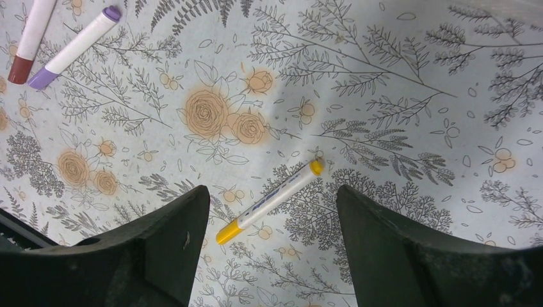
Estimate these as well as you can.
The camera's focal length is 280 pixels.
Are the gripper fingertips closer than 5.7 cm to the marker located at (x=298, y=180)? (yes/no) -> no
